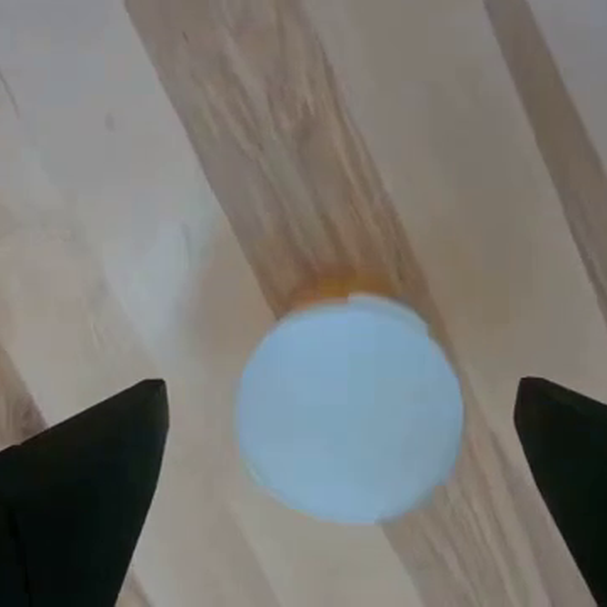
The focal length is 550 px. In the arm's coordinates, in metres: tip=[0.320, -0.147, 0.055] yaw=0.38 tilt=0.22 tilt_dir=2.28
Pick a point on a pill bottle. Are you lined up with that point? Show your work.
Pill bottle: at (348, 405)
Going straight down, the gripper lands at: (348, 403)
Error right in the image ≈ -0.001 m
Error up in the image ≈ 0.001 m
Image right, in the arm's axes = (cos(yaw), sin(yaw)) = (cos(0.38), sin(0.38)) = (0.929, 0.371)
Image up, in the arm's axes = (-sin(yaw), cos(yaw)) = (-0.371, 0.929)
Move = error right × image right + error up × image up = -0.001 × (0.929, 0.371) + 0.001 × (-0.371, 0.929) = (-0.001, 0.001) m
Goal = tip + move = (0.320, -0.147) + (-0.001, 0.001) = (0.319, -0.146) m
Length of the move = √((-0.001)² + 0.001²) = 0.001 m
Lined up (within 0.02 m)? 0.001 < 0.02, so yes
